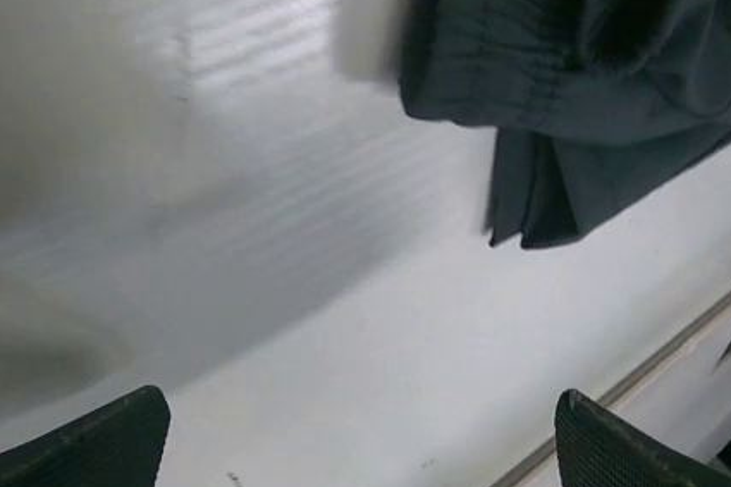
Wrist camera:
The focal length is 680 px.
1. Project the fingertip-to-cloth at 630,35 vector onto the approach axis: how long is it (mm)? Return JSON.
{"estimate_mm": 61}
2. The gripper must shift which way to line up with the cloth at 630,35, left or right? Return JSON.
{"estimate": "right"}
